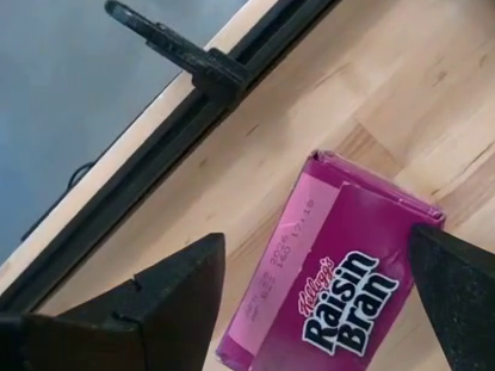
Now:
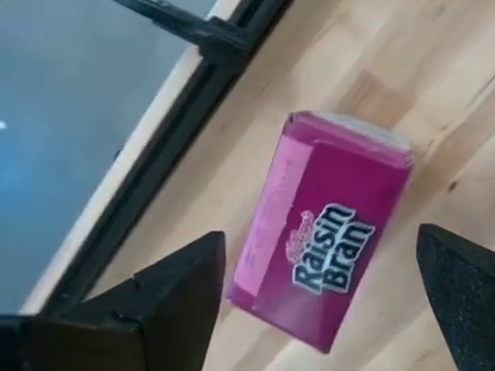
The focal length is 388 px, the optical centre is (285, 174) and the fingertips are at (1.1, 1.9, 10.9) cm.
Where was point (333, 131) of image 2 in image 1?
[361, 175]
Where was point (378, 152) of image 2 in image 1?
[407, 202]
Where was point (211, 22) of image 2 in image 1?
[210, 53]
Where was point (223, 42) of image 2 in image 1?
[221, 75]
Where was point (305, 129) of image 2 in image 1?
[332, 169]
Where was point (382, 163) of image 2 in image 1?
[412, 214]
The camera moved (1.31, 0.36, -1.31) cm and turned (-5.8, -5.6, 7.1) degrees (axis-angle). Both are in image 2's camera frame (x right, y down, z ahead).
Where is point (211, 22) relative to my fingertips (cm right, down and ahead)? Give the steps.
In image 1: (210, 53)
Lens distortion: small
Corrected for the turn = (210, 53) rotated by (5.8, 5.6, -7.1) degrees = (230, 19)
Shift in x = 230 − 211 = 19 px
Pixels from centre = 230 − 285 = -55 px
Depth = (focal length × move right − pixels from centre × move ahead) ÷ shift = (388 × 1.31 − (-55) × (-1.31)) ÷ 19 = (508.28 − 72.05) ÷ 19 = 436.23 ÷ 19 = 23.0 cm
Right of the camera = (x − centre x) × depth ÷ focal length = (211 − 285) × 23.0 ÷ 388 = -4.4 cm
Down from the camera = (y − centre y) × depth ÷ focal length = (22 − 174) × 23.0 ÷ 388 = -9.0 cm
From the fingertips = (right, down, depth) − fingertips = (-4.4, -9.0, 23.0) − (1.1, 1.9, 10.9) = (-5.5, -10.9, 12.1) cm
Between the fingers? no
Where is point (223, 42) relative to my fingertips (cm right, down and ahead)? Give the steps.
In image 1: (221, 75)
Lens distortion: small
Corrected for the turn = (221, 75) rotated by (5.8, 5.6, -7.1) degrees = (244, 40)
Shift in x = 244 − 223 = 21 px
Pixels from centre = 244 − 285 = -41 px
Depth = (focal length × move right − pixels from centre × move ahead) ÷ shift = (388 × 1.31 − (-41) × (-1.31)) ÷ 21 = (508.28 − 53.71) ÷ 21 = 454.57 ÷ 21 = 21.6 cm
Right of the camera = (x − centre x) × depth ÷ focal length = (223 − 285) × 21.6 ÷ 388 = -3.5 cm
Down from the camera = (y − centre y) × depth ÷ focal length = (42 − 174) × 21.6 ÷ 388 = -7.3 cm
From the fingertips = (right, down, depth) − fingertips = (-3.5, -7.3, 21.6) − (1.1, 1.9, 10.9) = (-4.6, -9.2, 10.7) cm
Between the fingers? no
